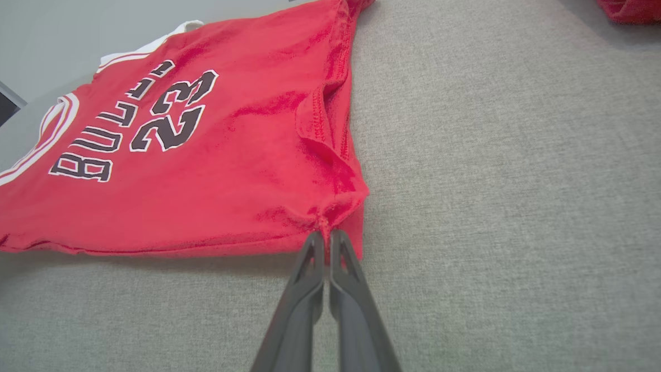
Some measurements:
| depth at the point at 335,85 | 0.209 m |
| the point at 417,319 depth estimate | 0.123 m |
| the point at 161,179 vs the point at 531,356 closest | the point at 531,356 |
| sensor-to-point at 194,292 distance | 0.158 m |
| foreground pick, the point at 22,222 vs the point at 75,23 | the point at 22,222 |
